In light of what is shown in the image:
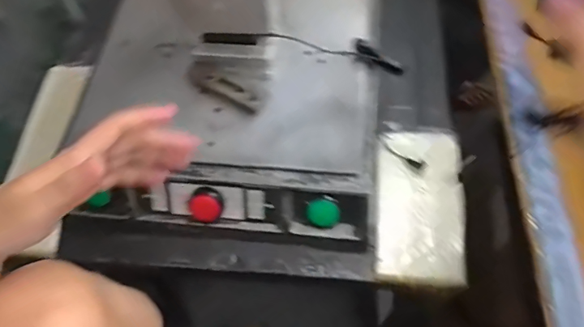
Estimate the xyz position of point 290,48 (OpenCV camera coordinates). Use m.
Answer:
(-0.002, -0.144, 0.575)

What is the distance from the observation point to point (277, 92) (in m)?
0.56

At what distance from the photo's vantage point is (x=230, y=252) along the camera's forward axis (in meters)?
0.57

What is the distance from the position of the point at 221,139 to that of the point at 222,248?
13.4 centimetres

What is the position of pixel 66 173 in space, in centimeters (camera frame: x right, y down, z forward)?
(-14.7, 0.7, 30.2)

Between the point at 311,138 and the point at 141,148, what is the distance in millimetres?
219

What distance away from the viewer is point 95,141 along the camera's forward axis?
0.33 meters

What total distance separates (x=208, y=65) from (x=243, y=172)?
5.98 inches

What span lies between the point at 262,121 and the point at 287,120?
0.101 feet

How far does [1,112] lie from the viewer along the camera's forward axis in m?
1.62

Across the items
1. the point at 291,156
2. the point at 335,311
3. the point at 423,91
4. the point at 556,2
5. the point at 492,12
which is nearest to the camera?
the point at 556,2

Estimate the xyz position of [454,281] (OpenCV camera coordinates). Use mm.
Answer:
(187, 136, 531)

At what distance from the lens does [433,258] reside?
0.55 meters

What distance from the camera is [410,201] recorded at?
58.4cm

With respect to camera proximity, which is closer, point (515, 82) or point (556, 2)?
point (556, 2)

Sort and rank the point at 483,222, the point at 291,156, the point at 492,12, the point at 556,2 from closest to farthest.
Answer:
1. the point at 556,2
2. the point at 291,156
3. the point at 492,12
4. the point at 483,222

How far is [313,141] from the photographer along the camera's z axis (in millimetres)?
535

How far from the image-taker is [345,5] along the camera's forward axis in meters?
0.63

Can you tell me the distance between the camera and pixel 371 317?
100.3 centimetres

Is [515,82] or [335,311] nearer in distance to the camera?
[515,82]

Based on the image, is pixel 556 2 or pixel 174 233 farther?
pixel 174 233

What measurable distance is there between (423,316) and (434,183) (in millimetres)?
387

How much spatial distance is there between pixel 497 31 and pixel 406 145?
0.18m
